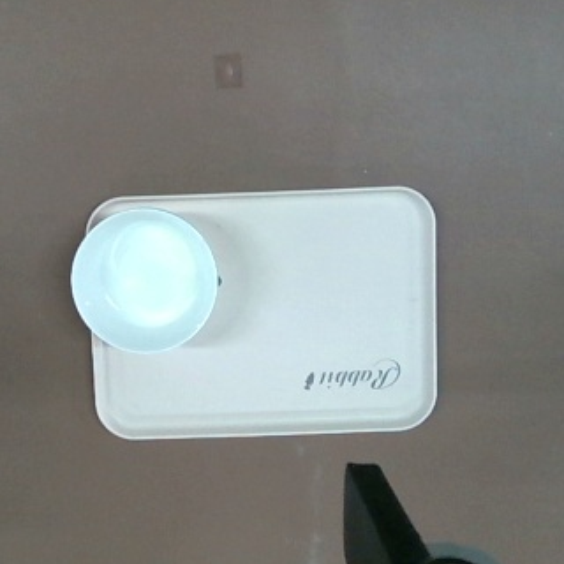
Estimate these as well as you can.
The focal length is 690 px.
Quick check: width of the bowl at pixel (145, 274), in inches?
To fit around the bowl at pixel (145, 274), the fingers should spread 4.7 inches.

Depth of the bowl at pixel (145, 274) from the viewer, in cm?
The camera sees the bowl at pixel (145, 274) at a depth of 59.2 centimeters.

